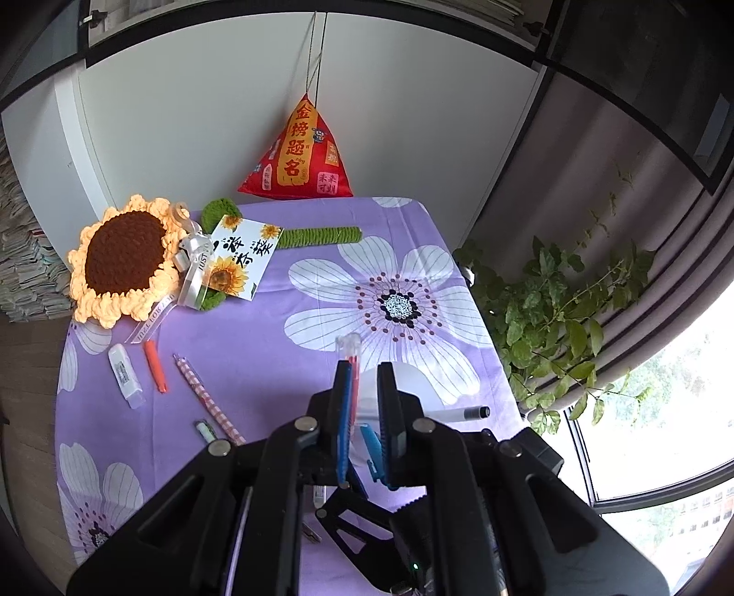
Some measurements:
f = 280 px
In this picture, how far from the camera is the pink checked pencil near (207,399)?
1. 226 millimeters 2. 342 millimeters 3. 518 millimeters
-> 1.
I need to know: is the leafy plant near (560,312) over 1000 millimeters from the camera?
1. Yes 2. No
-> 2.
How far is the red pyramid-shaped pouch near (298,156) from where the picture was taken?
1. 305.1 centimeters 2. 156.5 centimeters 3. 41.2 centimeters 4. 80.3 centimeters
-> 3.
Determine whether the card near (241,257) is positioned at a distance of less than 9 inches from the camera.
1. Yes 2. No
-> 2.
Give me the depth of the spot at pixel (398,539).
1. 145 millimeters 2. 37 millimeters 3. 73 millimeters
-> 3.
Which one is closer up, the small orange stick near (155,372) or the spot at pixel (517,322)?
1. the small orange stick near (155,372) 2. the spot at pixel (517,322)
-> 1.
